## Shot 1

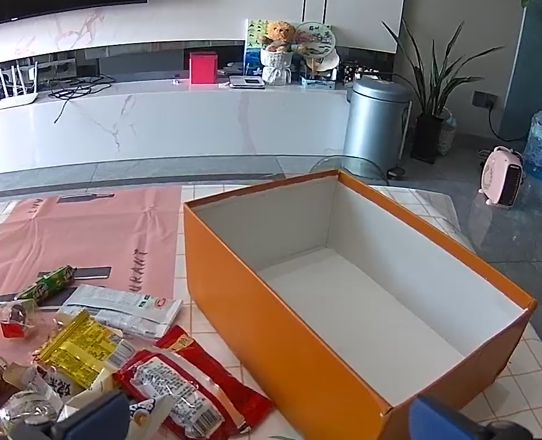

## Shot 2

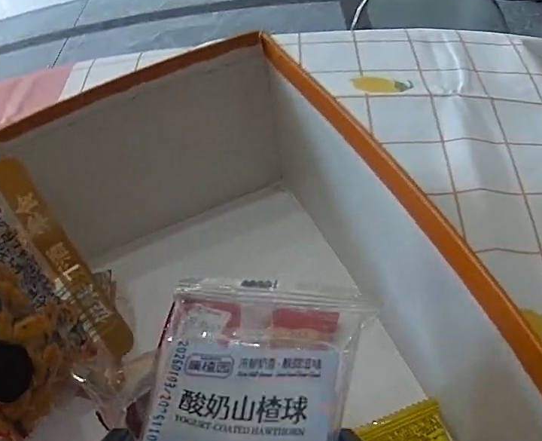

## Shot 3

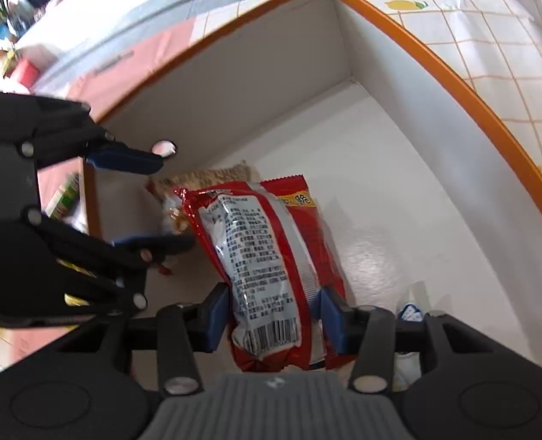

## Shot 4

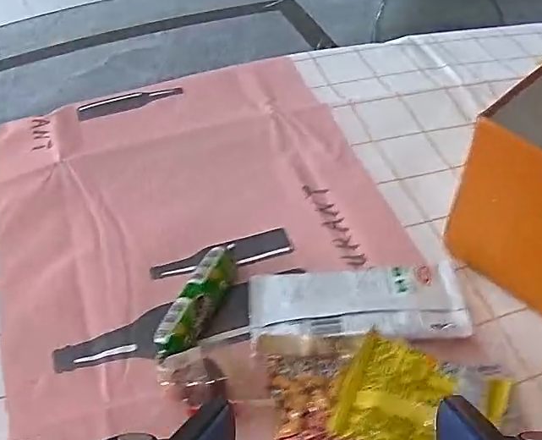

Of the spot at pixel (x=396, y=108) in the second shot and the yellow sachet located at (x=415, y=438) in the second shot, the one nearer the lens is the yellow sachet located at (x=415, y=438) in the second shot.
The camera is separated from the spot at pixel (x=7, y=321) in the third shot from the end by 164 millimetres.
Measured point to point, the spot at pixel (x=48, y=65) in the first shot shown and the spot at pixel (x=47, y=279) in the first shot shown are 1762 millimetres apart.
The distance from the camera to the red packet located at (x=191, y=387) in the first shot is 340 millimetres.
